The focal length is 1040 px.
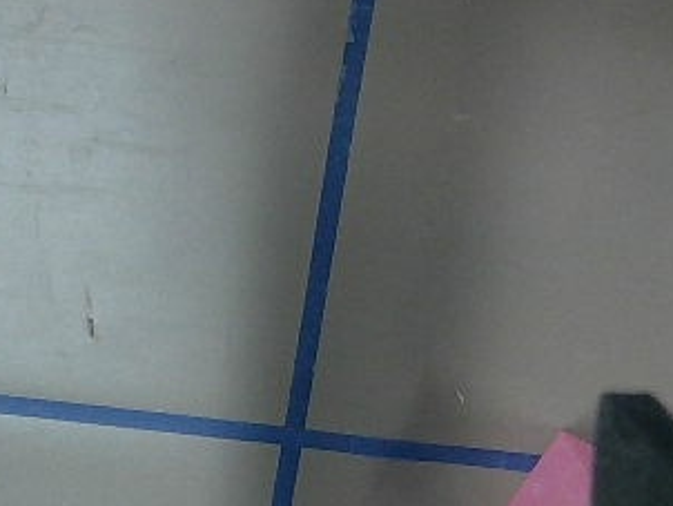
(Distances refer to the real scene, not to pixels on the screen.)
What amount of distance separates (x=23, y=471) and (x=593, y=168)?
0.303 meters

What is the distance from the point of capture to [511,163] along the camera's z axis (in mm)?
477

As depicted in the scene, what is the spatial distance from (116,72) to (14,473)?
20.4 cm

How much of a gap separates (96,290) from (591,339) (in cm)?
23.1

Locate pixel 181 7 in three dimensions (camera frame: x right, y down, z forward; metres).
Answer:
(-0.066, -0.105, 0.438)

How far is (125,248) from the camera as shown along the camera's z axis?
0.470m

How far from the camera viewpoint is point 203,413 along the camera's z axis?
0.501m

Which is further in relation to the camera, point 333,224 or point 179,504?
point 179,504

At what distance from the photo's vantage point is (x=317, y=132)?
46.3 cm

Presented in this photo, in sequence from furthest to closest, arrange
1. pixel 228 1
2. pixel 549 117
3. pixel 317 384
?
pixel 317 384 > pixel 549 117 > pixel 228 1

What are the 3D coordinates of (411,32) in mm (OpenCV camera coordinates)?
(32, -96, 452)

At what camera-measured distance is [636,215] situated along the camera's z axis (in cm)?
49.1

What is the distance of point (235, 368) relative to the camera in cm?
49.5

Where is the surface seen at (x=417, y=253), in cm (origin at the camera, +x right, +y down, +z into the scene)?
(3.6, 0.0, 48.6)

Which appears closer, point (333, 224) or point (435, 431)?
point (333, 224)

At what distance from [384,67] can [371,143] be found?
34 mm

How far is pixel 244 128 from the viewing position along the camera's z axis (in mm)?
458

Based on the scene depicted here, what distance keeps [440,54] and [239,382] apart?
0.178 metres

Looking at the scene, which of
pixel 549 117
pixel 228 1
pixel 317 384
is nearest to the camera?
pixel 228 1

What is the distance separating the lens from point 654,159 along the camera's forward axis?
0.483 m

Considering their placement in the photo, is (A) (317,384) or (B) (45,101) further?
(A) (317,384)

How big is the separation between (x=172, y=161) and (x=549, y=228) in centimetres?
17.3

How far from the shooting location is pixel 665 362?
516 millimetres
